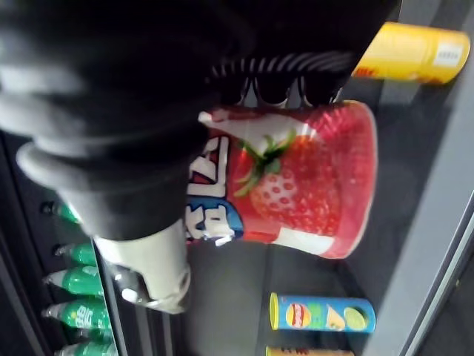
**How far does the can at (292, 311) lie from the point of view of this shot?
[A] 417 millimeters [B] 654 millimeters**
A

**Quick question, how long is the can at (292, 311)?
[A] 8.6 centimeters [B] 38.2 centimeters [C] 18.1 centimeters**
C

